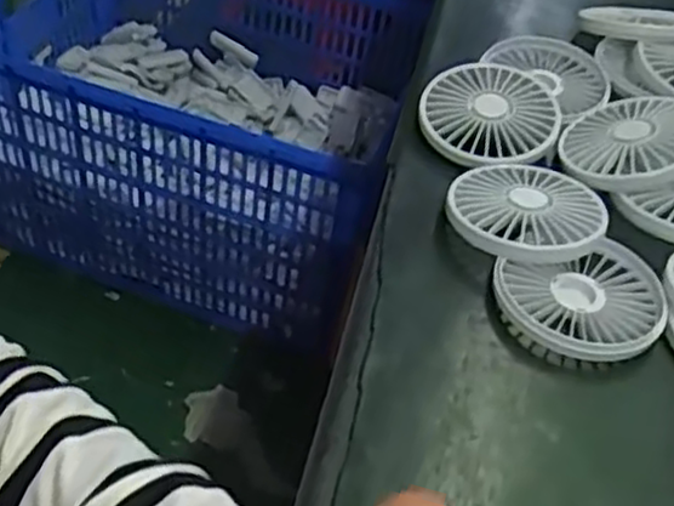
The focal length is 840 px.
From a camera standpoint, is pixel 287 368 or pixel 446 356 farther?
pixel 287 368

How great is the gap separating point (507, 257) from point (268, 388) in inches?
34.69

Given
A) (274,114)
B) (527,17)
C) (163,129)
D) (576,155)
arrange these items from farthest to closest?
(274,114)
(163,129)
(527,17)
(576,155)

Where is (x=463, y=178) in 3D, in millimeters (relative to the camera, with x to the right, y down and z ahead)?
(75, -44, 501)

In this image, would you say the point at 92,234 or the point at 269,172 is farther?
the point at 92,234

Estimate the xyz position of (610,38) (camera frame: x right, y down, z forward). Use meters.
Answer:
(0.201, -0.158, 0.624)

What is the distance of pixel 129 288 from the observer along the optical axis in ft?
4.29

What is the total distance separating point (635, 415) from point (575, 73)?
282 millimetres

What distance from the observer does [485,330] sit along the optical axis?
17.02 inches

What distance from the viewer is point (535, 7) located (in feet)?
2.18

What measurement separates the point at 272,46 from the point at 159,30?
0.630 ft

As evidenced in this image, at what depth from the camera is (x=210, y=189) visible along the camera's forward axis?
1.13 m

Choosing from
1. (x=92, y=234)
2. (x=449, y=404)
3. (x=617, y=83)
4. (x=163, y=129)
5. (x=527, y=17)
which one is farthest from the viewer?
(x=92, y=234)

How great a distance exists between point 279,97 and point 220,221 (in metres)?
0.33

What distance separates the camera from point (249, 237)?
1.16m

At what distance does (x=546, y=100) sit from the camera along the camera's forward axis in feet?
1.81

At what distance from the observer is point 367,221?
108.1cm

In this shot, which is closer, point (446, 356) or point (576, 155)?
point (446, 356)

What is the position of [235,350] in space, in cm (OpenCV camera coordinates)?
(-15.8, 15.1, 131.0)

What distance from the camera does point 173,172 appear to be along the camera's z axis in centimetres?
112.7

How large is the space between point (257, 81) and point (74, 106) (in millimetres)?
394

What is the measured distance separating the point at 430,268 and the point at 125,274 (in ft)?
2.98

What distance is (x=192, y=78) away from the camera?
4.696 ft
